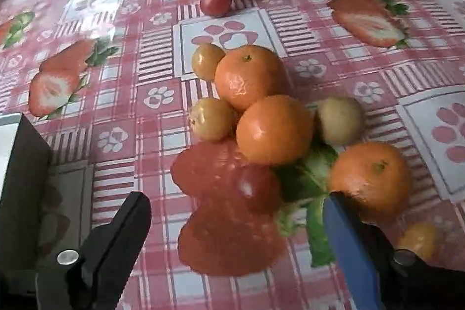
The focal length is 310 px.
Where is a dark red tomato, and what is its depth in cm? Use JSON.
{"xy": [215, 4], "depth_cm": 22.8}
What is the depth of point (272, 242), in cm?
12.7
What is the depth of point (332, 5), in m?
0.24
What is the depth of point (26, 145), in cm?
14.0
